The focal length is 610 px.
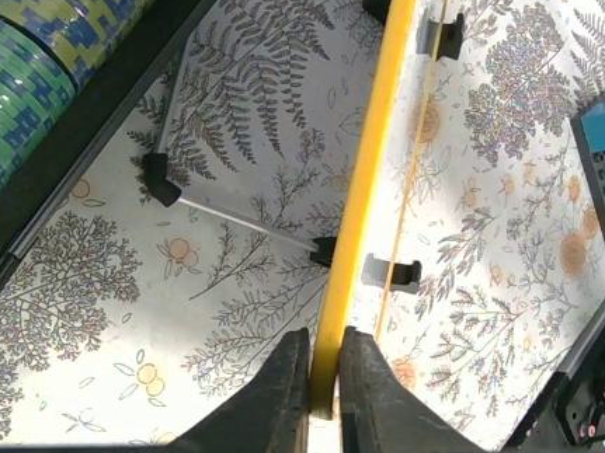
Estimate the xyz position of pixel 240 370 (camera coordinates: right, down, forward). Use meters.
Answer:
(-0.032, 0.076, 0.314)

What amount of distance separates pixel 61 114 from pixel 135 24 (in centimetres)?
4.7

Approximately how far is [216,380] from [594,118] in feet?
1.25

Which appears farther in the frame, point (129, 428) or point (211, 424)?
point (129, 428)

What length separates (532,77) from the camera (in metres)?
0.47

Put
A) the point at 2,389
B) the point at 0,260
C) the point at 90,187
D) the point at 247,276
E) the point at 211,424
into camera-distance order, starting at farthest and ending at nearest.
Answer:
the point at 247,276
the point at 90,187
the point at 2,389
the point at 0,260
the point at 211,424

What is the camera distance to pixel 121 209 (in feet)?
0.93

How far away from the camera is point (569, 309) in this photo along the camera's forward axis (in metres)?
0.50

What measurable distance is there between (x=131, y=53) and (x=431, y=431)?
0.20 metres

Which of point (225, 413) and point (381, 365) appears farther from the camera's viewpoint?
point (381, 365)

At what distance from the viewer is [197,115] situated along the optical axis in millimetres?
306

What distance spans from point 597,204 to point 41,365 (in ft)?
1.53

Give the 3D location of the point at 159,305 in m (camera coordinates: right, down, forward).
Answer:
(-0.068, 0.038, 0.290)

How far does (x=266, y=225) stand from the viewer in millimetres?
323

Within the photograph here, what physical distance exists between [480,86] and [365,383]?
373mm

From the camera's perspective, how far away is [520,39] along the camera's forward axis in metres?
0.47

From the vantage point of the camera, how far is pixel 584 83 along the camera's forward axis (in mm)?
521

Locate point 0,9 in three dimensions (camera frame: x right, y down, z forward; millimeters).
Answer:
(-95, -68, 200)

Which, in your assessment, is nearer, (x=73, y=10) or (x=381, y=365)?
(x=381, y=365)

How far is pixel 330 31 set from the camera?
1.172ft

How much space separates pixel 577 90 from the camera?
1.681ft

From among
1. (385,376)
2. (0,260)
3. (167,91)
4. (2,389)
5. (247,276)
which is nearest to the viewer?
(385,376)

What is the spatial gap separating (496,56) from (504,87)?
23 millimetres
